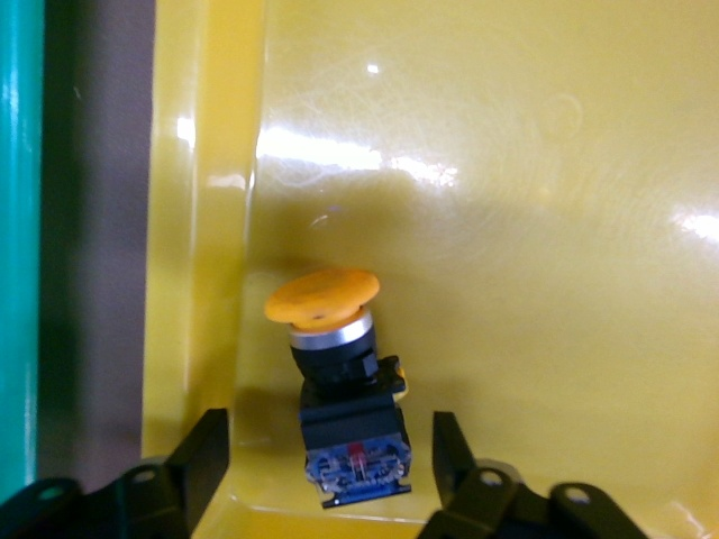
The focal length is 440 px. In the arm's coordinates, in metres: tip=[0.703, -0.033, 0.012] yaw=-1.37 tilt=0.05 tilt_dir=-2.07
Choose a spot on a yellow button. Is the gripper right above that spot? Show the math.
Yellow button: pixel (336, 383)
Where the gripper would land: (333, 429)
Error right in the image: about 0.002 m
Error up in the image: about 0.024 m
Image right, in the arm's axes = (cos(yaw), sin(yaw)) = (cos(-1.37), sin(-1.37)) = (0.199, -0.980)
Image up, in the arm's axes = (-sin(yaw), cos(yaw)) = (0.980, 0.199)
Move = error right * image right + error up * image up = 0.002 * (0.199, -0.980) + 0.024 * (0.980, 0.199) = (0.024, 0.003) m
New position = tip + move = (0.703, -0.033) + (0.024, 0.003) = (0.727, -0.030) m
Distance to move = sqrt(0.024^2 + 0.003^2) = 0.024 m
Lined up (within 0.02 m)? 0.024 >= 0.02, so no
